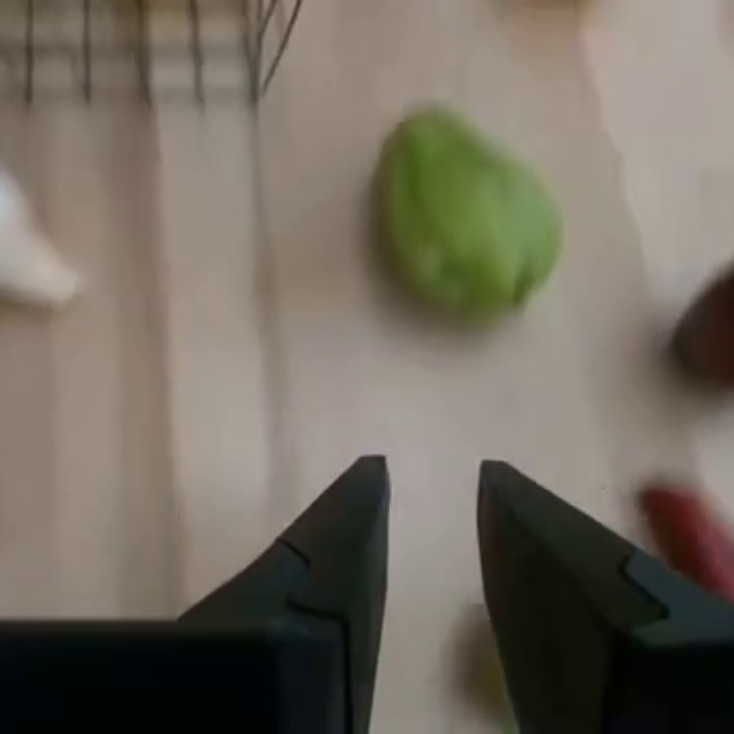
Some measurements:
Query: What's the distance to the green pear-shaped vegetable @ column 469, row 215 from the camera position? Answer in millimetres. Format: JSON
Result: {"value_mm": 262}
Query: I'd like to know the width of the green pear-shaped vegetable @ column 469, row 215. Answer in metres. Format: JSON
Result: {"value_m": 0.088}
